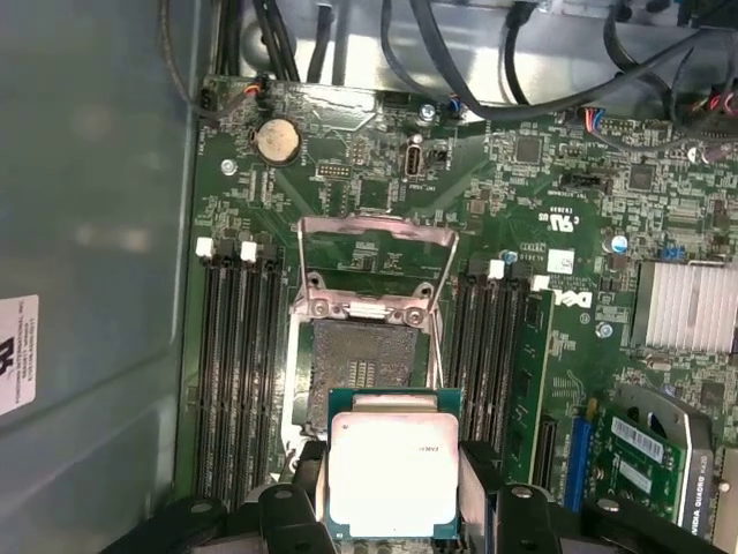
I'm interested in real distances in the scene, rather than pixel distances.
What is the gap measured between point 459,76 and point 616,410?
163 mm

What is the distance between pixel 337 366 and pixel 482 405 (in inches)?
3.02

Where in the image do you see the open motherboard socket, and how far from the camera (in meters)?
[362,360], 0.228 meters

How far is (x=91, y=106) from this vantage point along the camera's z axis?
0.14 m

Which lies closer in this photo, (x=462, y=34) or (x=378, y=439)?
(x=378, y=439)

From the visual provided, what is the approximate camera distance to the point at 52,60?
123 millimetres

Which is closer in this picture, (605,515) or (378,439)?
(605,515)

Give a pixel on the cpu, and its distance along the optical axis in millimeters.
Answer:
(393, 469), 150 millimeters

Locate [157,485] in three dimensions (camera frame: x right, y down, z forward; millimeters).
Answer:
(-106, 101, 228)

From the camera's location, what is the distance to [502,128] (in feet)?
0.74

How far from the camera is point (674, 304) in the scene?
0.22 metres

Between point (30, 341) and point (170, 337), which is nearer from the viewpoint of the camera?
point (30, 341)

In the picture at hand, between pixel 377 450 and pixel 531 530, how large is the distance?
64 mm

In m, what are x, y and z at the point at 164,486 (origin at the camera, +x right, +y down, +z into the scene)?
(-0.104, 0.104, 0.232)

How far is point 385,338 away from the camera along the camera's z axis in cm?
22.7

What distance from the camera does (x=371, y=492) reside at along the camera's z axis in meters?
0.15

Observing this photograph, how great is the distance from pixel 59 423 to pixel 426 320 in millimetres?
153

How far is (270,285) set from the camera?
22.5 centimetres

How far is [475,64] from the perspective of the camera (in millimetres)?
237
